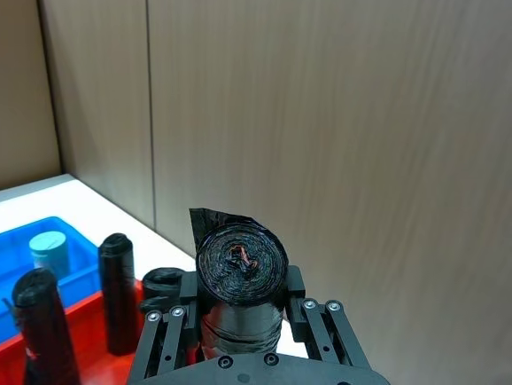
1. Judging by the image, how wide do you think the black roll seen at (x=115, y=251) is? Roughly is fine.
4 centimetres.
